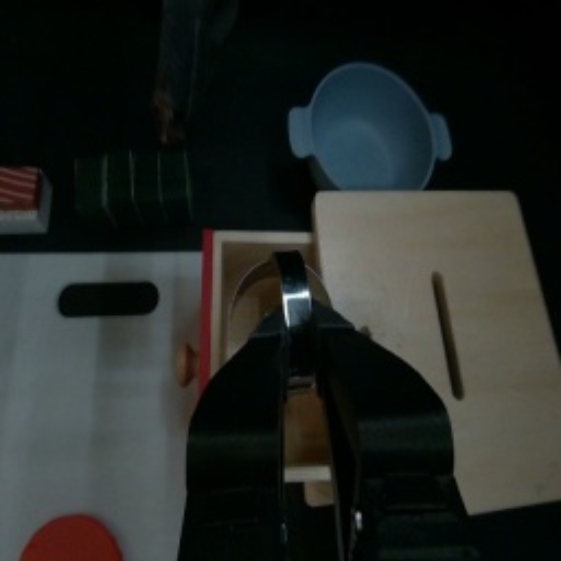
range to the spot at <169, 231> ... 28.0 centimetres
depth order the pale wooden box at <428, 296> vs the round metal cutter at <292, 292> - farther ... the pale wooden box
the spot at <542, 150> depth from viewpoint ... 34.8 centimetres
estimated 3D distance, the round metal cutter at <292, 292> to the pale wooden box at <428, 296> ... 9.5 centimetres
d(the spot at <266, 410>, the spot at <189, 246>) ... 22.0 centimetres
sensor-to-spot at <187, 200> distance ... 25.1 centimetres
